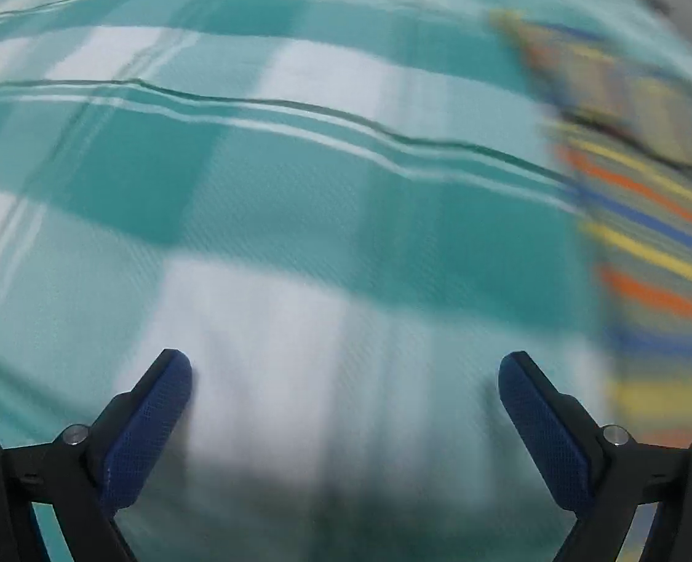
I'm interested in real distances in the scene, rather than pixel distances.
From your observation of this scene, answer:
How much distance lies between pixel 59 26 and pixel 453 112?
1.161ft

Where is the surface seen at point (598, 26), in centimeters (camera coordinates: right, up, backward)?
(30.8, 29.5, -30.0)

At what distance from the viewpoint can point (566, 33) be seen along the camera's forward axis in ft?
0.896

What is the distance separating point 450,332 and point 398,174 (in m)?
0.076

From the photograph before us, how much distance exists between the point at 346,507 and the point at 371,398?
0.038 metres

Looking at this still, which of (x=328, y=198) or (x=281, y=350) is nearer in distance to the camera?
(x=281, y=350)

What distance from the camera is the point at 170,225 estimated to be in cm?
13.9

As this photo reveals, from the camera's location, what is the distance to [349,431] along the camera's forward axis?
11.5 centimetres

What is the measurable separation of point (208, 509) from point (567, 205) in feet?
0.675

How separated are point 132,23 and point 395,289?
28.4 cm

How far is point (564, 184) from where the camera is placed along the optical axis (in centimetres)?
17.7

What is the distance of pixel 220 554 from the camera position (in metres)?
0.091

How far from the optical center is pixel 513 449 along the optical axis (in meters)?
0.117

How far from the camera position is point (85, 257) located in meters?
0.128

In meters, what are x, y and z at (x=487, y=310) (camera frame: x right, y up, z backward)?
(0.055, -0.012, -0.141)

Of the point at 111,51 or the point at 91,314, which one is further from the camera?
the point at 111,51

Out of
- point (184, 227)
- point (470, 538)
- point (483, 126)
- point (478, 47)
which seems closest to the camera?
point (470, 538)

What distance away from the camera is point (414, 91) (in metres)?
0.197

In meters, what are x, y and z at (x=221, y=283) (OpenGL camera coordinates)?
(-0.045, -0.001, -0.132)

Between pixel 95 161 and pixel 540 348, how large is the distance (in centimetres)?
21.7

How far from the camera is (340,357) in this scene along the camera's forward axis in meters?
0.126

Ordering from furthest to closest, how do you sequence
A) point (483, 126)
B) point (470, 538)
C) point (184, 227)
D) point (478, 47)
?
point (478, 47), point (483, 126), point (184, 227), point (470, 538)

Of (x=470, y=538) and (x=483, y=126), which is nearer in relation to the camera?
(x=470, y=538)
